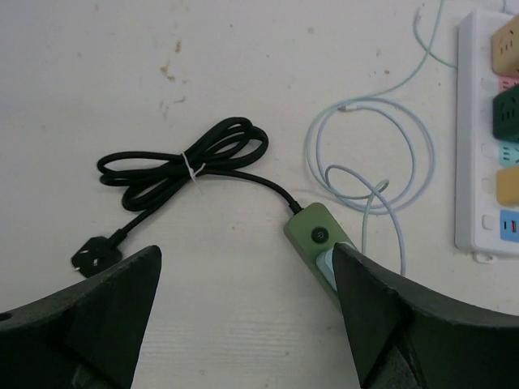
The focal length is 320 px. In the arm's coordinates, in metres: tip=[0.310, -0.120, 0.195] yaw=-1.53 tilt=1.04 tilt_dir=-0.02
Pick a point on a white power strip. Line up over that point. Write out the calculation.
White power strip: pixel (483, 223)
Spot straight below the gripper: (235, 254)
Error right in the picture ≈ 0.269 m
Error up in the picture ≈ 0.033 m
Picture right, in the arm's axes = (cos(yaw), sin(yaw)) = (cos(-1.53), sin(-1.53)) = (0.041, -0.999)
Picture up, in the arm's axes = (-sin(yaw), cos(yaw)) = (0.999, 0.041)
Move = error right × picture right + error up × picture up = 0.269 × (0.041, -0.999) + 0.033 × (0.999, 0.041) = (0.044, -0.267) m
Target = tip + move = (0.310, -0.120) + (0.044, -0.267) = (0.354, -0.387) m
Distance to move = √(0.044² + (-0.267)²) = 0.271 m
Lined up to begin with (within 0.02 m)? 0.271 ≥ 0.02, so no
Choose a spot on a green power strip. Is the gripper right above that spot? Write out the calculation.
Green power strip: pixel (312, 230)
Spot straight below the gripper: (235, 254)
Error right in the picture ≈ 0.075 m
Error up in the picture ≈ 0.023 m
Picture right, in the arm's axes = (cos(yaw), sin(yaw)) = (cos(-1.53), sin(-1.53)) = (0.041, -0.999)
Picture up, in the arm's axes = (-sin(yaw), cos(yaw)) = (0.999, 0.041)
Move = error right × picture right + error up × picture up = 0.075 × (0.041, -0.999) + 0.023 × (0.999, 0.041) = (0.026, -0.074) m
Target = tip + move = (0.310, -0.120) + (0.026, -0.074) = (0.336, -0.194) m
Distance to move = √(0.026² + (-0.074)²) = 0.078 m
Lined up (within 0.02 m)? 0.078 ≥ 0.02, so no
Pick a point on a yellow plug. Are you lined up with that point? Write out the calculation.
Yellow plug: pixel (507, 177)
Spot straight below the gripper: (235, 254)
Error right in the picture ≈ 0.289 m
Error up in the picture ≈ 0.080 m
Picture right, in the arm's axes = (cos(yaw), sin(yaw)) = (cos(-1.53), sin(-1.53)) = (0.041, -0.999)
Picture up, in the arm's axes = (-sin(yaw), cos(yaw)) = (0.999, 0.041)
Move = error right × picture right + error up × picture up = 0.289 × (0.041, -0.999) + 0.080 × (0.999, 0.041) = (0.092, -0.285) m
Target = tip + move = (0.310, -0.120) + (0.092, -0.285) = (0.402, -0.405) m
Distance to move = √(0.092² + (-0.285)²) = 0.299 m
Lined up (within 0.02 m)? 0.299 ≥ 0.02, so no
